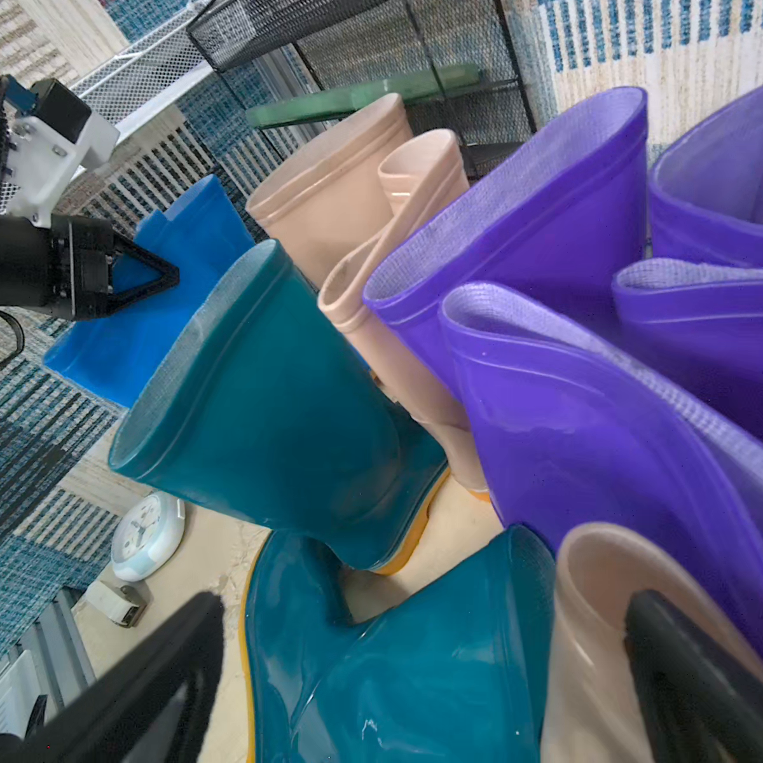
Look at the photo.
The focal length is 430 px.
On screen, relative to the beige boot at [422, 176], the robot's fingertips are lower.
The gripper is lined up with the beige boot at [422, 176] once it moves 0.5cm left and 7.4cm up.
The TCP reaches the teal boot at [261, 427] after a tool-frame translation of 10.9cm left, 6.3cm down and 17.2cm forward.
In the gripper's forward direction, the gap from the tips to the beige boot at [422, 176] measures 21.7cm.
